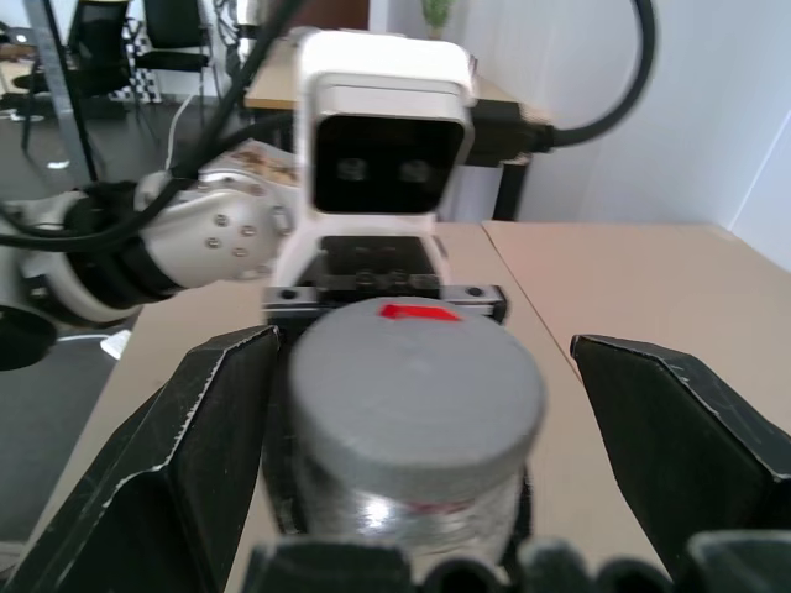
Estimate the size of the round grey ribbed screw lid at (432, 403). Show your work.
Real span ≈ 4.6 cm
Edge pixels: (291, 368), (535, 429)
Span in pixels = √((535 − 291)² + (429 − 368)²) = 252 px
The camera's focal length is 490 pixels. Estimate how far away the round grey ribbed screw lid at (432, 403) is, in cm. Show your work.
Depth = focal length × real span / span in pixels = 490 × 4.6 / 252 = 8.9 cm
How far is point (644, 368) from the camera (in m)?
0.077
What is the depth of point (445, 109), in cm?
12.6
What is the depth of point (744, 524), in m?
0.060
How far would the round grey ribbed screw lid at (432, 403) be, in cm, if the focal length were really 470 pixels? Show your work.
Depth = focal length × real span / span in pixels = 470 × 4.6 / 252 = 8.6 cm
